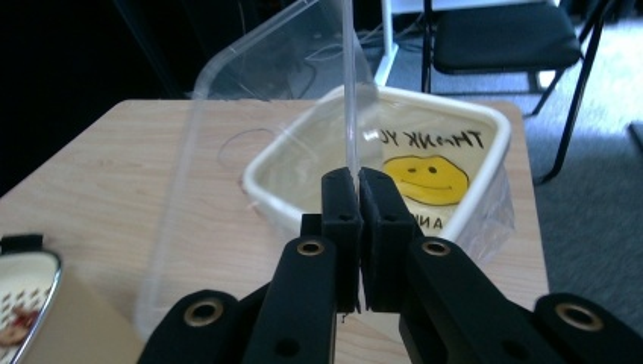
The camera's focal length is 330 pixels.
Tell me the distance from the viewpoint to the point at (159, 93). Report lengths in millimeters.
The camera is separated from the point at (159, 93) by 1589 mm.
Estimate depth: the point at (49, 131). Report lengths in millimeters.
Measured from the camera, the point at (49, 131) is 1157 mm away.
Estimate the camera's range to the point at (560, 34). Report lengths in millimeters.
The point at (560, 34) sits 890 mm from the camera.
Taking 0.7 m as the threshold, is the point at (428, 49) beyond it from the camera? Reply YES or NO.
YES.
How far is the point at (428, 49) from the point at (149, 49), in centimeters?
The 3D distance between the point at (428, 49) and the point at (149, 49) comes to 119.6 cm.
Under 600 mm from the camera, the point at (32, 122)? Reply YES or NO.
NO.
